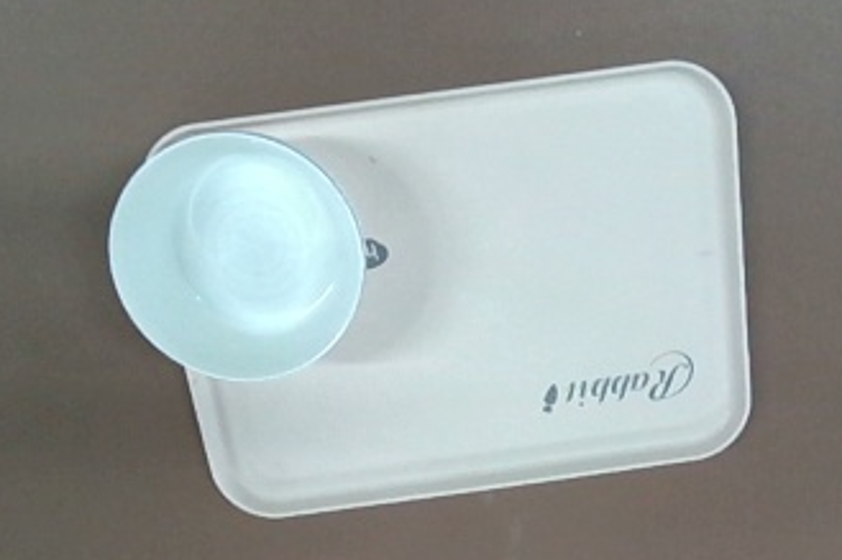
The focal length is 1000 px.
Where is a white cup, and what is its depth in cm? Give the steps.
Pixel: (239, 254)
Edges: (108, 255), (364, 255)
Apparent size = 364 − 108 = 256 px
Actual size ≈ 12.0 cm
Distance from the camera = focal length × actual size ÷ apparent size = 1000 × 12.0 ÷ 256 = 46.9 cm
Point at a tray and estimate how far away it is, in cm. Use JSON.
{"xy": [564, 280], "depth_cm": 54.0}
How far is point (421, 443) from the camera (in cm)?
56.6
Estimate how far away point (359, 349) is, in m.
0.55
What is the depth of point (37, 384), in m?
0.54
